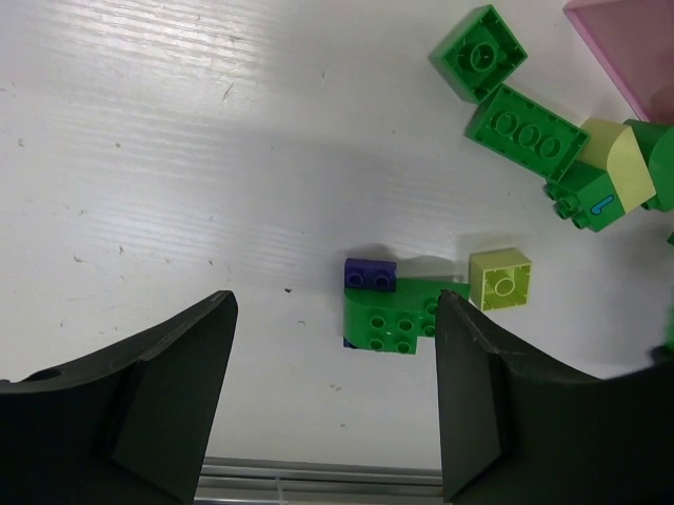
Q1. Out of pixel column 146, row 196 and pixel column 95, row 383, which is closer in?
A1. Pixel column 95, row 383.

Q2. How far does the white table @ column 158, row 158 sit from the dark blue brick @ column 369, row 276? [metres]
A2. 0.136 m.

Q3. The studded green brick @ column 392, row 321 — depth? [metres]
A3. 0.240 m.

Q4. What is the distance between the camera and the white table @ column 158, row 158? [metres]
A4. 0.222 m.

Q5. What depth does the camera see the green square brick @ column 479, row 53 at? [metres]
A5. 0.198 m.

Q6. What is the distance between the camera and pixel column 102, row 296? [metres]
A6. 0.254 m.

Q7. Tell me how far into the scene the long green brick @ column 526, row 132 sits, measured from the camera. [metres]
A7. 0.231 m.

